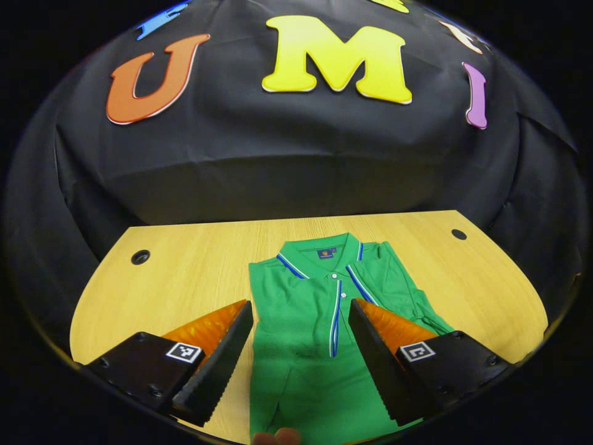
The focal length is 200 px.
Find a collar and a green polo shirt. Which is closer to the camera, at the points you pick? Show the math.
Collar: at (304, 266), depth ≈ 32.9 cm
Green polo shirt: at (307, 332), depth ≈ 21.4 cm
Comparison: 21.4 < 32.9
Closer to the camera: green polo shirt
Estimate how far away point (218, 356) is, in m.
0.068
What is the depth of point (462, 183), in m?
0.468
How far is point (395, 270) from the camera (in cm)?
31.2
